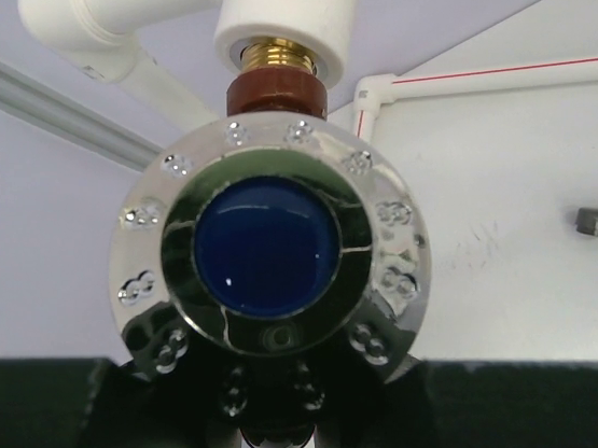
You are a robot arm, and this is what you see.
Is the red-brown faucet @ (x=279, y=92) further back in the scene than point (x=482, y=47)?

no

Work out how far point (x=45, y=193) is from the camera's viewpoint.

15.8 in from the camera.

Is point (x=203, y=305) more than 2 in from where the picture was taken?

yes

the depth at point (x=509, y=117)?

18.0 in or so.

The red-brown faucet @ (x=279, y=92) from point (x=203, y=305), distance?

Estimated: 2.3 in.

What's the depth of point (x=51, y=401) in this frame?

Around 1.2 in.

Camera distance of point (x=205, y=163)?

I'd say 2.9 in.

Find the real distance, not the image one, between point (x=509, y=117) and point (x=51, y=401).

I'd say 19.9 in.

